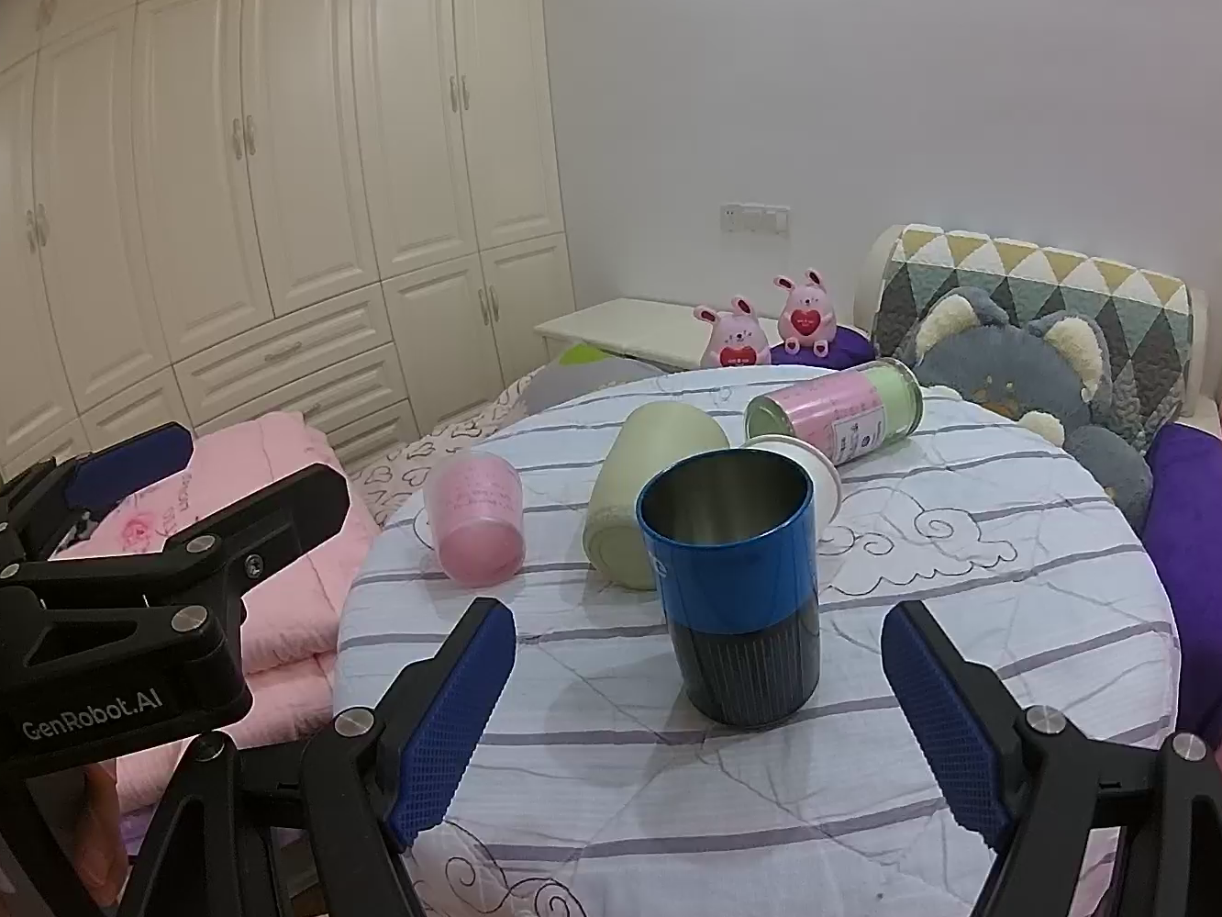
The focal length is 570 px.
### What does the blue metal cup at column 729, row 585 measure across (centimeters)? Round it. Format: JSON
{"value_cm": 6}

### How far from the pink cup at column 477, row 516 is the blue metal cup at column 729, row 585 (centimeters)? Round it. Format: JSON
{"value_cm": 18}

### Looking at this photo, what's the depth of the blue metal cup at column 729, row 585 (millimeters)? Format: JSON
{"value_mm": 188}

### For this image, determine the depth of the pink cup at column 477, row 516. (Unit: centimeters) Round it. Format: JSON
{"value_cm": 31}

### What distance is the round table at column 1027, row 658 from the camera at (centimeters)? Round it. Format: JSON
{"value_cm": 24}

